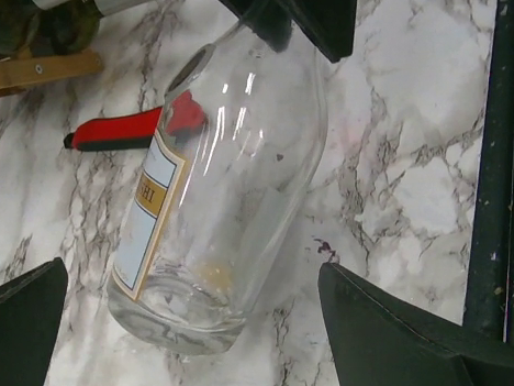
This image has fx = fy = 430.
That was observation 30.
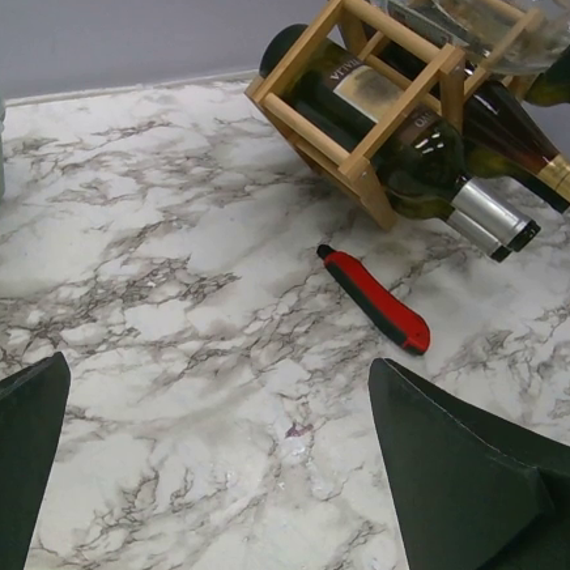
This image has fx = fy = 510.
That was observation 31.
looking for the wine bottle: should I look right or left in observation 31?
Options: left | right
right
